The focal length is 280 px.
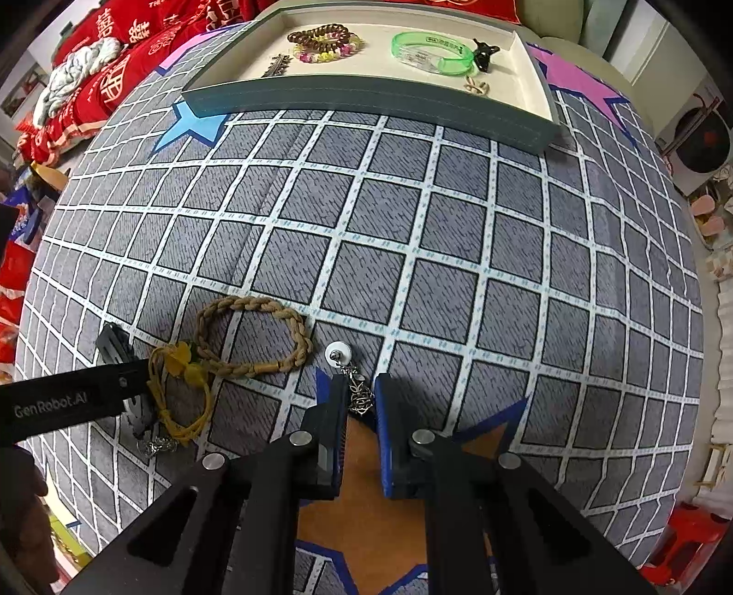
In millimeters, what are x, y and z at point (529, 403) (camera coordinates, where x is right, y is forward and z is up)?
(85, 122, -54)

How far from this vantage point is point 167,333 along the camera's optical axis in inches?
5.39

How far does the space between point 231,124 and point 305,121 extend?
0.214 feet

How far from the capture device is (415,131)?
16.6 cm

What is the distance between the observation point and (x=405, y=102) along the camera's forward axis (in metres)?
0.156

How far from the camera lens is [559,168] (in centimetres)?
15.9

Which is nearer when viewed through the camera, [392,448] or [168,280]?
[392,448]

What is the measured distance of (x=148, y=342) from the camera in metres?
0.136

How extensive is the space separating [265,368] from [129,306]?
116 mm

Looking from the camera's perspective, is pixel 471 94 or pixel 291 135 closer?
pixel 471 94

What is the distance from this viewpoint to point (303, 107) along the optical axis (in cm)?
17.4

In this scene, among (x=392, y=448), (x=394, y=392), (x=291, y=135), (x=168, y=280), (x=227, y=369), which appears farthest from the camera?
(x=291, y=135)

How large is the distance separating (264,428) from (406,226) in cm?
12.8

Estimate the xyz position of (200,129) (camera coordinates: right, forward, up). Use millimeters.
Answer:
(-140, 180, 146)

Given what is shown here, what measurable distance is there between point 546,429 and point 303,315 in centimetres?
14.3

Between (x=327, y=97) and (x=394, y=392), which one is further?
(x=327, y=97)

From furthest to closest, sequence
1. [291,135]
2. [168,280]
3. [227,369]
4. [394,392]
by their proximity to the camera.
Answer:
[291,135] > [168,280] > [227,369] > [394,392]

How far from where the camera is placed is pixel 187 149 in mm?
175

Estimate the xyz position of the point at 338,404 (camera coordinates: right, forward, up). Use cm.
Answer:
(-0.9, 8.9, -3.6)

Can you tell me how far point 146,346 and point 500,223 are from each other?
22.5 centimetres

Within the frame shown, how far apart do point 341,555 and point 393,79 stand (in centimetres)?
27.7

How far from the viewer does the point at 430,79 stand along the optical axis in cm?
18.0

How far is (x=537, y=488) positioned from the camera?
4.9 centimetres
